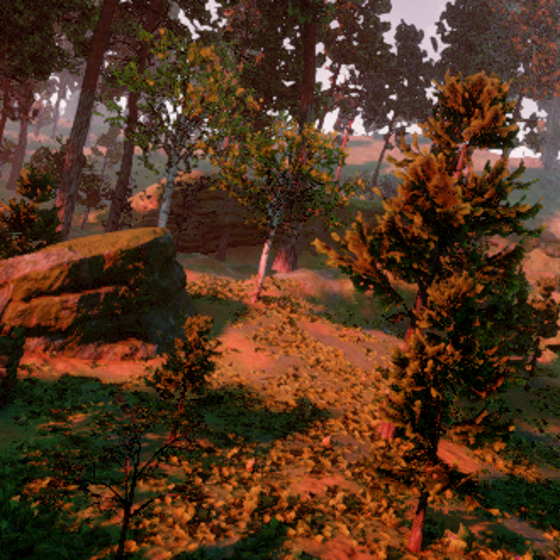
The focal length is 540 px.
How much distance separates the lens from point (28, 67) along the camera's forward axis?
33751mm

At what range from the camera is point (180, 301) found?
26.2 metres

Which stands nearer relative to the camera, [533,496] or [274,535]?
[274,535]

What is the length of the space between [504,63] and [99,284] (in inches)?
2597

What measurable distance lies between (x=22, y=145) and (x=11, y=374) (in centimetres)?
6251

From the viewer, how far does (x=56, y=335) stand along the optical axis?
22.4 meters

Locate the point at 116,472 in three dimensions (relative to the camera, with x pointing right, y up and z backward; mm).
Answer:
(-3766, -4512, -15104)

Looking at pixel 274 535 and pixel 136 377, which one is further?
pixel 136 377

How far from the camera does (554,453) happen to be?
896 inches

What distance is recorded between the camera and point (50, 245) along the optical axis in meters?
25.2

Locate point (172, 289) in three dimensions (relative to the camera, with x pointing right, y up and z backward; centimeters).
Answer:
(-441, -18, -2512)

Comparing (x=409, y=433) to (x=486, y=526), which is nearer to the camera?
(x=409, y=433)

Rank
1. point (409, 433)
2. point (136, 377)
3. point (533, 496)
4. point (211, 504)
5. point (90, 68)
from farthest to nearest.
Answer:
point (90, 68), point (136, 377), point (533, 496), point (211, 504), point (409, 433)

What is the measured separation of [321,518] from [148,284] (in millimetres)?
13085

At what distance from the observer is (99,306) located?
2260 centimetres

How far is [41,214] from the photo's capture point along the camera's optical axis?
2367 cm

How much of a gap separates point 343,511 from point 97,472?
6.02 m

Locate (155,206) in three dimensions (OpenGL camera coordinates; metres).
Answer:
(-12.27, 8.02, -58.50)

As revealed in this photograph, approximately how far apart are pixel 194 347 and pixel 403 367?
7.05m

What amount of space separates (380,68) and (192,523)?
182ft

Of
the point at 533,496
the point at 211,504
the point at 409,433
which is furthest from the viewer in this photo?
the point at 533,496

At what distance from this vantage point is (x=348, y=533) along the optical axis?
1312 cm

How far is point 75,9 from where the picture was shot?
128ft
